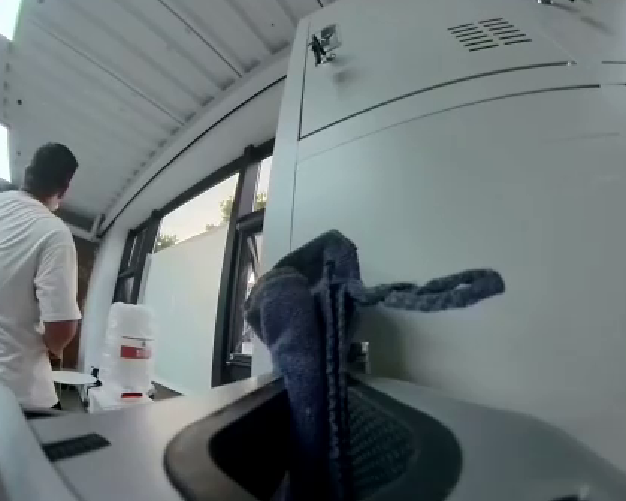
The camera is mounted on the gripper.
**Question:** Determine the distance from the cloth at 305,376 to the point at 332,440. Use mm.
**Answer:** roughly 31 mm

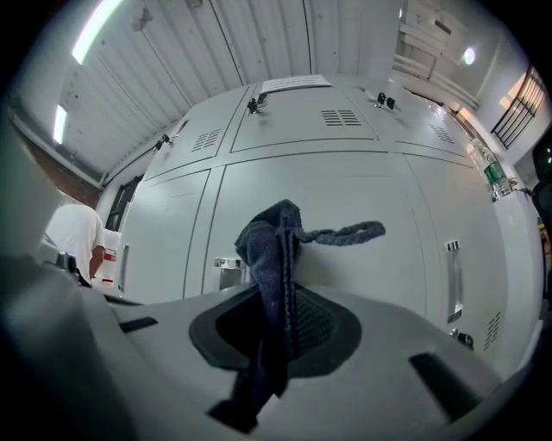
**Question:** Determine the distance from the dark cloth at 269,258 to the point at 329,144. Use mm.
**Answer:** roughly 190 mm

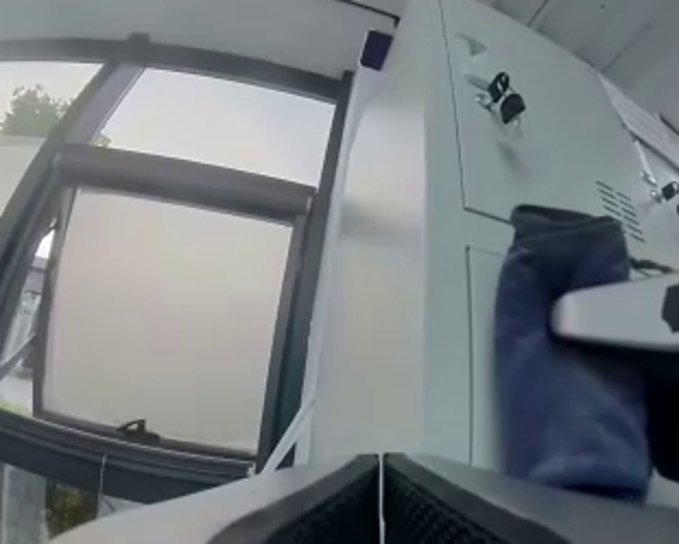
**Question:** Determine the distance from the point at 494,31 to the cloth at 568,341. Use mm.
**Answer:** roughly 456 mm

